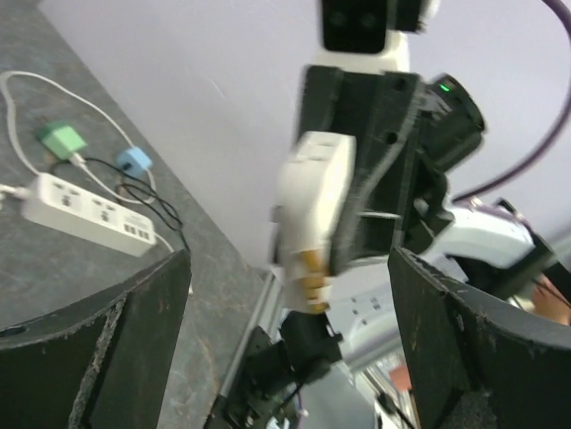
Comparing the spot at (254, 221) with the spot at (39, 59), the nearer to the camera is the spot at (39, 59).
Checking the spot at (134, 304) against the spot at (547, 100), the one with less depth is the spot at (134, 304).
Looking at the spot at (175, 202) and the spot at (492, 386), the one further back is the spot at (175, 202).
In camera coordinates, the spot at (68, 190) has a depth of 44.8 centimetres.
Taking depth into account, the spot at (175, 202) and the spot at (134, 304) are 62.8 centimetres apart.
